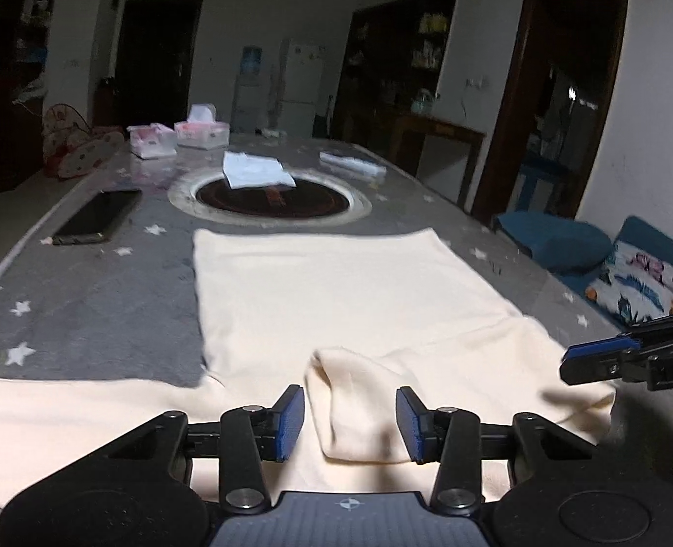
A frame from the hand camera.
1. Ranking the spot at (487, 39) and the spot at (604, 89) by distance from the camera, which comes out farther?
The spot at (487, 39).
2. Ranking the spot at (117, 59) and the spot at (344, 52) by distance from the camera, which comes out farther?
The spot at (344, 52).
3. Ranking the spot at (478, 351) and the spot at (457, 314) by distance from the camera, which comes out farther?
The spot at (457, 314).
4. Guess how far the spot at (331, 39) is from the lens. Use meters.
About 4.32 meters.
